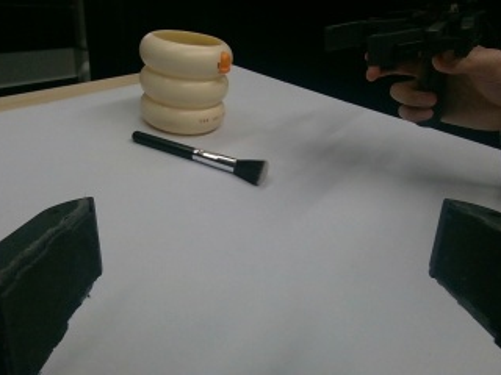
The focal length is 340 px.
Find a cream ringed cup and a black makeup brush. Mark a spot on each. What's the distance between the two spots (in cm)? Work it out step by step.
Cream ringed cup: at (183, 85), depth ~ 36.0 cm
Black makeup brush: at (204, 158), depth ~ 34.5 cm
Offset across the image ~ 8.3 cm
Depth offset = 36.0 - 34.5 = 1.5 cm
Total distance = sqrt(offset across the image**2 + depth offset**2) = sqrt(8.3**2 + 1.5**2) = 8.4 cm
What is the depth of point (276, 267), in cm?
24.3
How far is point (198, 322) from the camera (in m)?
0.198
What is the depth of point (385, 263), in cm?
26.5
